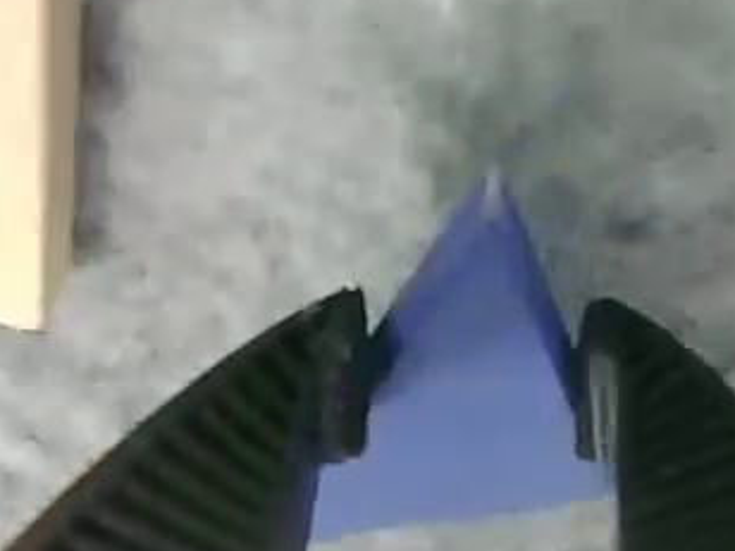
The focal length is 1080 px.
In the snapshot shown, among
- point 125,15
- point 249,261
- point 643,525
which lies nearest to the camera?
point 643,525

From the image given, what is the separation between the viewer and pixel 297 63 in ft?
0.383

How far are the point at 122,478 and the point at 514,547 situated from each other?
0.287 feet

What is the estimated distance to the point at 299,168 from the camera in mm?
127

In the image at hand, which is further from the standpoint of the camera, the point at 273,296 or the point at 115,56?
the point at 273,296

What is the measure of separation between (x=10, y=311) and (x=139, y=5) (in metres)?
0.046

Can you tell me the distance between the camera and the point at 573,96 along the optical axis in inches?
4.49

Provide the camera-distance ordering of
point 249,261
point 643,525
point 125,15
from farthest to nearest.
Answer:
point 249,261 → point 125,15 → point 643,525

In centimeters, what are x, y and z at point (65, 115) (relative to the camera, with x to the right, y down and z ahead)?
(-3.4, -1.8, 12.5)

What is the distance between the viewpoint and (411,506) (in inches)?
5.91

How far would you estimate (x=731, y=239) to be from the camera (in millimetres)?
124

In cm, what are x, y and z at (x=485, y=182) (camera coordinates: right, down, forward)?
(1.3, -1.0, 12.1)

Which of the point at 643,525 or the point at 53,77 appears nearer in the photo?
the point at 643,525

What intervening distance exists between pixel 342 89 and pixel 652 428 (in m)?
0.048

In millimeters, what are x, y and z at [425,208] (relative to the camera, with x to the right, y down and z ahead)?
(7, -8, 128)

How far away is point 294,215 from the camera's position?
0.132 metres

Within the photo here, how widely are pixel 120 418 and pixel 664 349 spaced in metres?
0.085

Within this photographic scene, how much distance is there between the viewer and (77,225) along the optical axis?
0.140 m

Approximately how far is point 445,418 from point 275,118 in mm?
41

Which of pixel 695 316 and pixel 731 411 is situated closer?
pixel 731 411

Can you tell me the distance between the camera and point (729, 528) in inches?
3.66

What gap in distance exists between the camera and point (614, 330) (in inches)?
4.82

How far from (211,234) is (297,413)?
1.40 inches
